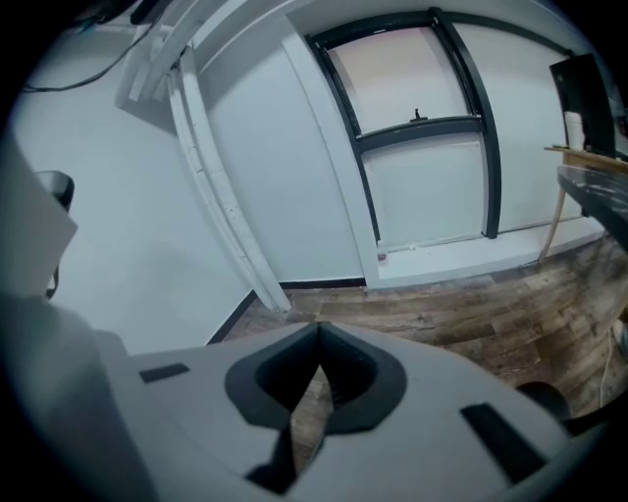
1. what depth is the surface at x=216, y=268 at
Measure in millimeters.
Roughly 1030 millimeters.
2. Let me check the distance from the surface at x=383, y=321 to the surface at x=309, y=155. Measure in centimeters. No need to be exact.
Roughly 95 centimeters.
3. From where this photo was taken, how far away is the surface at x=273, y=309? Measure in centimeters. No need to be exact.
Roughly 110 centimeters.
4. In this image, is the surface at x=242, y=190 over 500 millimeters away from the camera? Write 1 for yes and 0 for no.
1
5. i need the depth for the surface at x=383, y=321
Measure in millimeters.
Roughly 719 millimeters.
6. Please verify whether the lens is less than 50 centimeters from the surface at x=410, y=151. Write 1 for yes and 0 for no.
0
